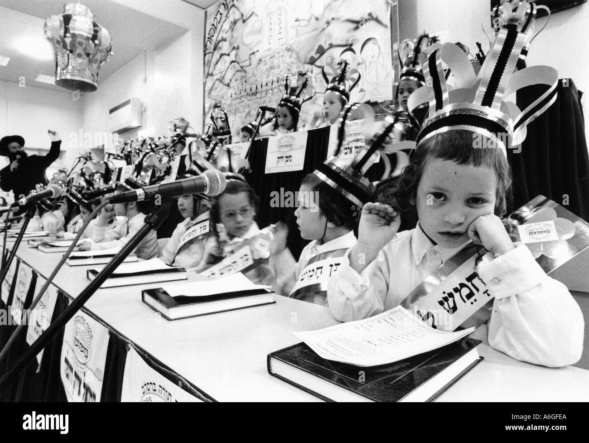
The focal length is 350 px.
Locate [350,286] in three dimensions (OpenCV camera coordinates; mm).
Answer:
(137, 158, 862)

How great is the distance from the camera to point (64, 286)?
121 centimetres

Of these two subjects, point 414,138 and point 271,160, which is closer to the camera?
point 414,138

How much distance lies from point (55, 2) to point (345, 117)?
13.8 ft

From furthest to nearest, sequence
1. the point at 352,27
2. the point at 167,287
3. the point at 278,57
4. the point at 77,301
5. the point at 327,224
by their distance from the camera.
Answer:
the point at 278,57 → the point at 352,27 → the point at 327,224 → the point at 167,287 → the point at 77,301

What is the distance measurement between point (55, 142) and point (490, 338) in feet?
17.0

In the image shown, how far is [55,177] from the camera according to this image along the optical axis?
464 cm

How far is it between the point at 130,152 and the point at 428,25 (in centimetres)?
324

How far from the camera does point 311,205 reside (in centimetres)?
145

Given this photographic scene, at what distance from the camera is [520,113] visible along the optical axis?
85cm

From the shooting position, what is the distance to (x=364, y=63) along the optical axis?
8.21 ft

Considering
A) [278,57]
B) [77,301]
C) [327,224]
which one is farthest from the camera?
[278,57]

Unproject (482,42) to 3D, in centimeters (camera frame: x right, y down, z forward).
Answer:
(114, -108, 215)

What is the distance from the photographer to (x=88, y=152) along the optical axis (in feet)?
18.6

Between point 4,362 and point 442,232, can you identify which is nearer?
point 442,232

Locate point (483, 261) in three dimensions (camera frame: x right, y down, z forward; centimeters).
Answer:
(37, 8, 69)

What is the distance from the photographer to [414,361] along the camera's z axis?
1.75ft

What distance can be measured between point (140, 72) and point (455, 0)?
4657 millimetres

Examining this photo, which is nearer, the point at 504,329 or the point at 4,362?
the point at 504,329

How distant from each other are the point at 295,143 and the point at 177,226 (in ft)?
3.99

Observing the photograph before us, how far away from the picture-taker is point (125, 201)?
0.60 meters

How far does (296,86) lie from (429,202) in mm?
2085

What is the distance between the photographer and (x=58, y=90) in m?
7.07
